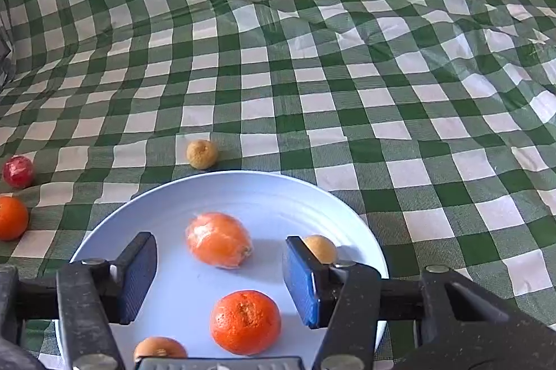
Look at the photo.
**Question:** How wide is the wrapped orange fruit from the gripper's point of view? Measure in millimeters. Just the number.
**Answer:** 44

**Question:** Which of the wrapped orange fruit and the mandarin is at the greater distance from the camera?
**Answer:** wrapped orange fruit

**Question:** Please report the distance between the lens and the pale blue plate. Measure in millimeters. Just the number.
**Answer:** 252

